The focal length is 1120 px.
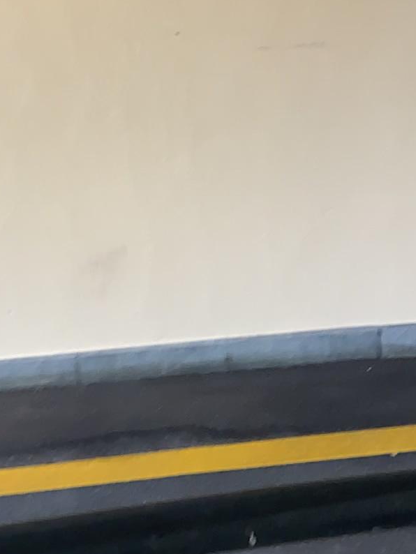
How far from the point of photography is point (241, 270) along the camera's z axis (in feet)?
14.8

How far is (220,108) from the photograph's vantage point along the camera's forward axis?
167 inches

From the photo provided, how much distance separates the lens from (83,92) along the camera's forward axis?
4.14 m

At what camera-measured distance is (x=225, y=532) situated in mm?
814

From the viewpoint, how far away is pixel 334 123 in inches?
170

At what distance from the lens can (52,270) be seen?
443cm

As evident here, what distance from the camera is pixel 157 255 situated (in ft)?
14.6

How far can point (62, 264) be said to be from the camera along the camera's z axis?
443cm

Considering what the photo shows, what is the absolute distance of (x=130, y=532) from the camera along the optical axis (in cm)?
81
